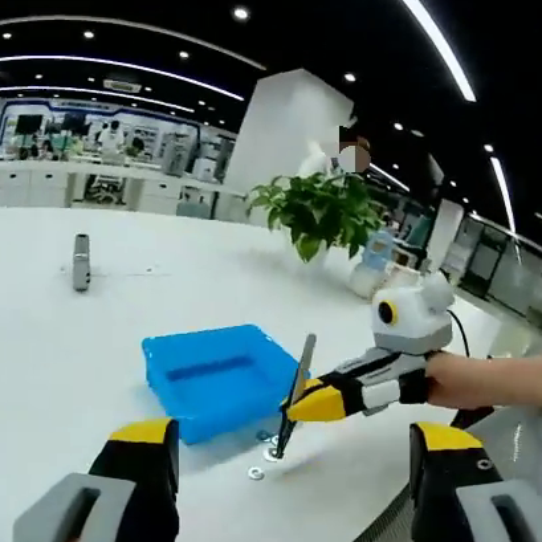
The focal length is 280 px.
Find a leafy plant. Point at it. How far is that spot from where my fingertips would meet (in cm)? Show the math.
Where the fingertips would meet: pixel (306, 418), depth ≈ 11.6 cm
Leafy plant: pixel (322, 210), depth ≈ 69.6 cm
Forward = object depth − fingertip depth = 69.6 − 11.6 = 58.0 cm
Right of the fingertips ≈ 5.8 cm
Down from the fingertips ≈ -25.6 cm
Straight-line distance = √(forward² + right² + down²) = √(58.0² + 5.8² + (-25.6)²) = 63.7 cm
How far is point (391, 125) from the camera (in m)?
3.549
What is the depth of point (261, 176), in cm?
299.4
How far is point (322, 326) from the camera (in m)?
0.573
